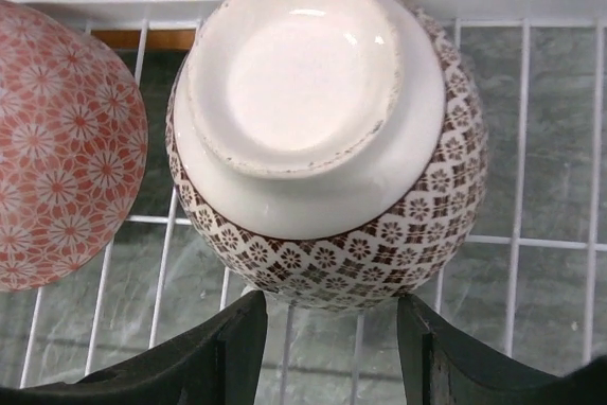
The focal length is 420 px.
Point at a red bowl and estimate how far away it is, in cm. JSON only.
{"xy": [74, 124], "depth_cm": 14.3}
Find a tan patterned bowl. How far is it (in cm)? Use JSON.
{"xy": [358, 265], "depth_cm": 11.3}
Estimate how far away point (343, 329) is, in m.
0.198
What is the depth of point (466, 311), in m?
0.192
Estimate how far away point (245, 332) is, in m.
0.119
